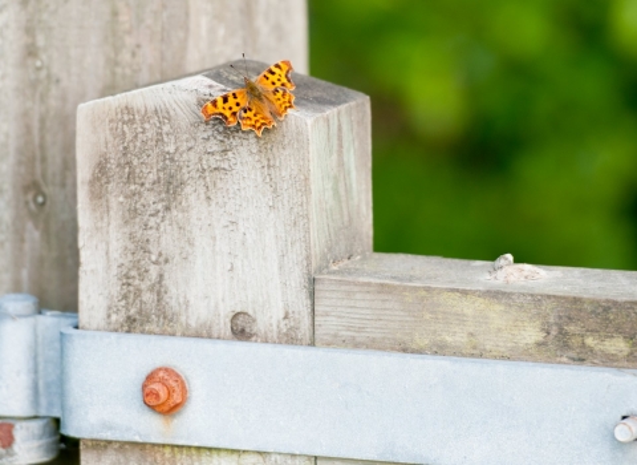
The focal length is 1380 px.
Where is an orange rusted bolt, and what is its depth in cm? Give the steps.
Pixel: (165, 391)
Edge pixels: (153, 370), (175, 411)
Size in pixels = √((175 - 153)² + (411 - 370)²) = 47 px
Real size ≈ 2.2 cm
Depth = focal length · real size / size in pixels = 1380 · 2.2 / 47 = 64.6 cm
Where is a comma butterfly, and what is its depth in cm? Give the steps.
Pixel: (256, 100)
Edge pixels: (206, 120), (292, 83)
Size in pixels = √((292 - 206)² + (120 - 83)²) = 94 px
Real size ≈ 4.4 cm
Depth = focal length · real size / size in pixels = 1380 · 4.4 / 94 = 64.6 cm
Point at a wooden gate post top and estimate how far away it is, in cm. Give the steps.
Pixel: (218, 207)
Edge pixels: (80, 250), (369, 165)
Size in pixels = √((369 - 80)² + (250 - 165)²) = 301 px
Real size ≈ 14.6 cm
Depth = focal length · real size / size in pixels = 1380 · 14.6 / 301 = 66.9 cm
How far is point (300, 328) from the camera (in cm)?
65.3
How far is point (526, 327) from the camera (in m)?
0.625
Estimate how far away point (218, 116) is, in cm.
65.0
